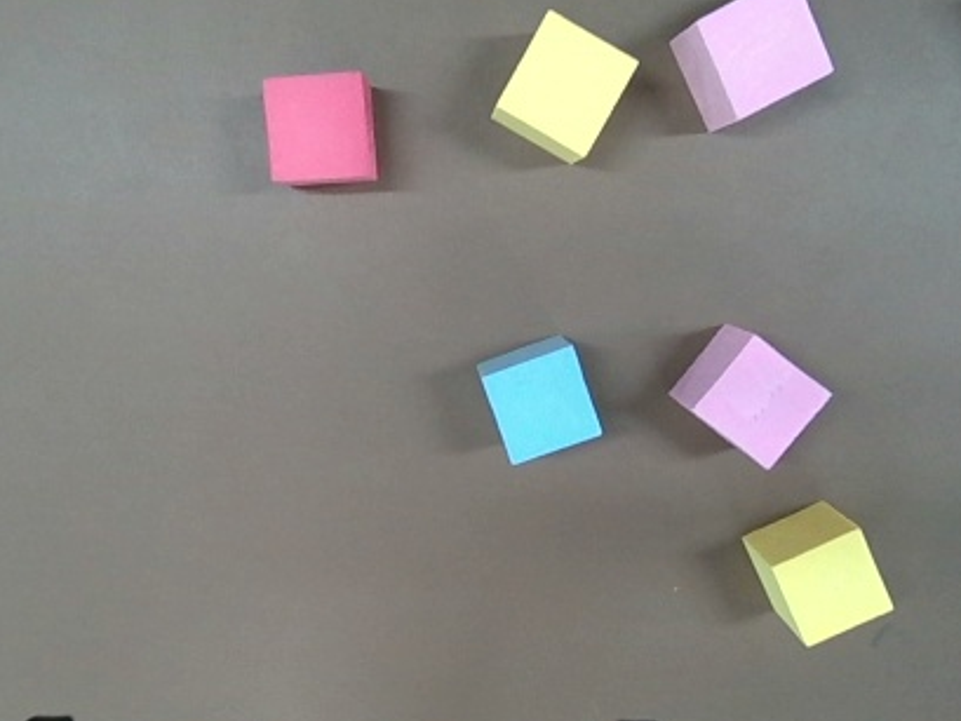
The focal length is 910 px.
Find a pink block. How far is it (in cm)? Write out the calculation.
Location: (748, 55)
Edges: (729, 6), (775, 98)
Apparent span = sqrt((775 - 729)**2 + (98 - 6)**2) = 103 px
Actual span ~ 5.9 cm
Distance from the camera = focal length * actual span / apparent span = 910 * 5.9 / 103 = 52.1 cm
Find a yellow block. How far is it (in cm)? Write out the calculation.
Location: (569, 78)
Edges: (520, 63), (610, 115)
Apparent span = sqrt((610 - 520)**2 + (115 - 63)**2) = 104 px
Actual span ~ 6.0 cm
Distance from the camera = focal length * actual span / apparent span = 910 * 6.0 / 104 = 52.5 cm
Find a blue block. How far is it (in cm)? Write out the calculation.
Location: (532, 383)
Edges: (523, 348), (557, 448)
Apparent span = sqrt((557 - 523)**2 + (448 - 348)**2) = 106 px
Actual span ~ 6.6 cm
Distance from the camera = focal length * actual span / apparent span = 910 * 6.6 / 106 = 56.7 cm
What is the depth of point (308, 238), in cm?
61.1
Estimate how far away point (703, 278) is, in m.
0.605
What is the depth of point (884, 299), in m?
0.602
